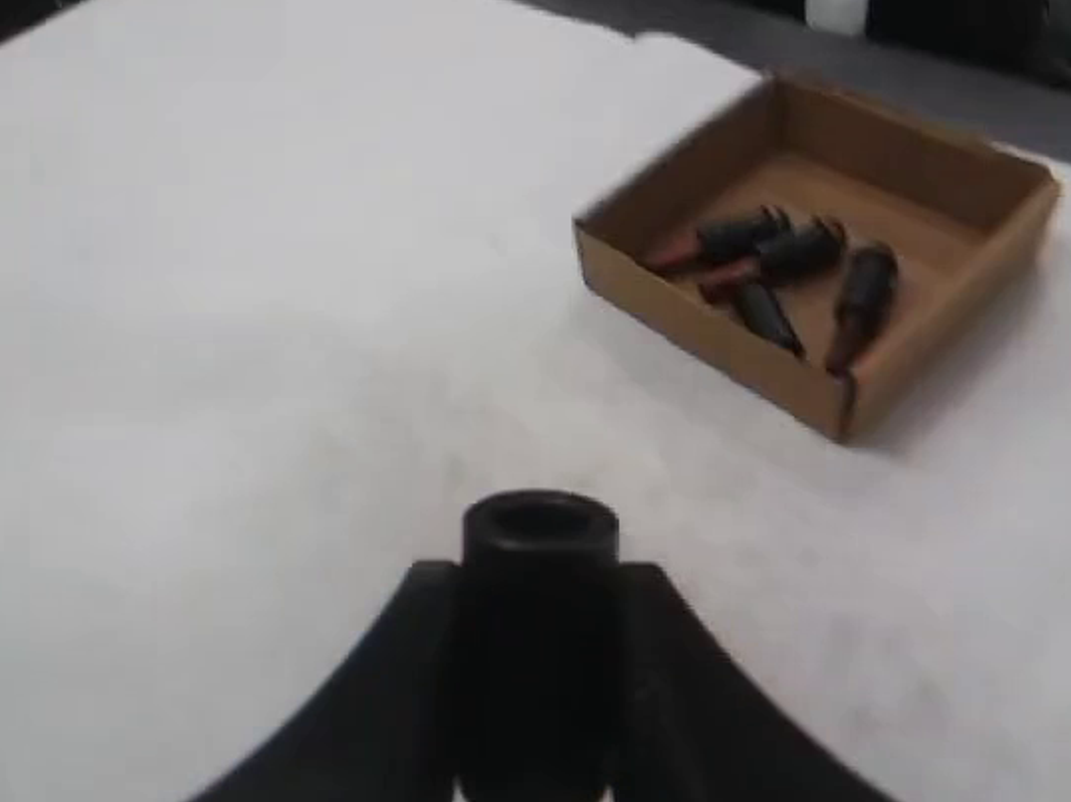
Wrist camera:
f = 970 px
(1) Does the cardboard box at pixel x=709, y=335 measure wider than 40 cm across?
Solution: nope
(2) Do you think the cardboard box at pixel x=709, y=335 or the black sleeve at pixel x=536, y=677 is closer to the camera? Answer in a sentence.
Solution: Of the cardboard box at pixel x=709, y=335 and the black sleeve at pixel x=536, y=677, the lower depth value goes to the black sleeve.
